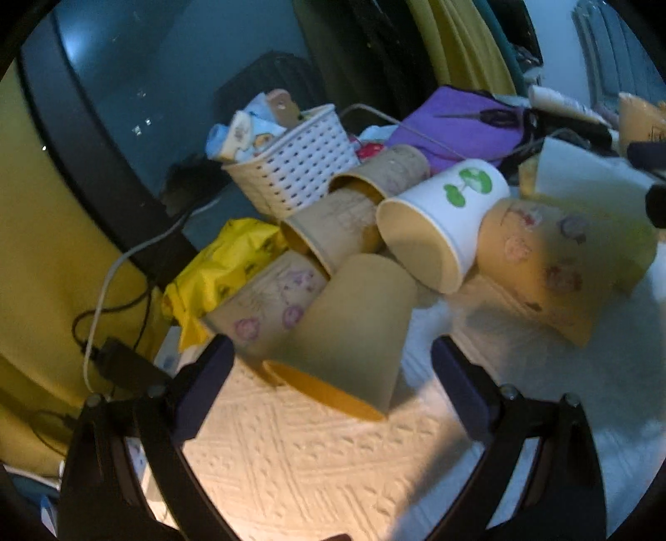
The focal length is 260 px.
Not the pixel distance, the real one: how far is the white basket at (x=300, y=166) from the plain tan cup at (x=354, y=333)?
A) 2.8 inches
B) 4.1 inches
C) 5.8 inches
D) 8.3 inches
Answer: C)
Say the depth of the yellow bag at (x=224, y=261).
A) 3.4 inches
B) 5.2 inches
C) 2.3 inches
D) 7.8 inches
Answer: D)
Note to self: check how much farther the white basket at (x=300, y=166) is from the camera than the point at (x=533, y=244).
A) 4.1 inches
B) 16.0 inches
C) 8.1 inches
Answer: A)
How far apart are the yellow bag at (x=224, y=261) and the patterned tan cup at (x=541, y=261) in real space, point to point?
A) 13.2 inches
B) 8.5 inches
C) 5.5 inches
Answer: B)
